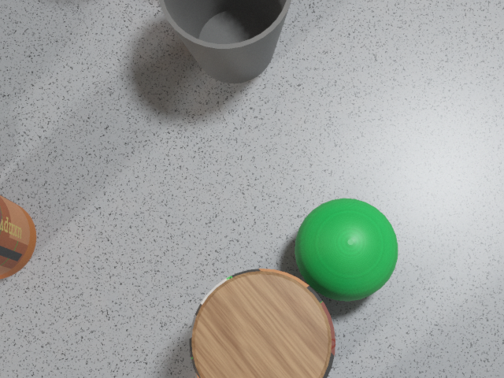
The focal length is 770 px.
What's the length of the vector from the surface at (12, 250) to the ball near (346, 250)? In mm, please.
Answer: 217
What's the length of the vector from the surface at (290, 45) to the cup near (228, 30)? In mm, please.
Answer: 47
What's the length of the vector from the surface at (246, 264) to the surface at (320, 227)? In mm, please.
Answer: 78
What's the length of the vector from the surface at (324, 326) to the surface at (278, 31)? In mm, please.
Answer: 189
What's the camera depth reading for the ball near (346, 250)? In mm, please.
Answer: 468
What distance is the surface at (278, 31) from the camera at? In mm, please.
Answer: 488
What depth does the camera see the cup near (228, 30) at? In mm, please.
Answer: 567
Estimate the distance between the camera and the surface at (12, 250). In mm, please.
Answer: 503
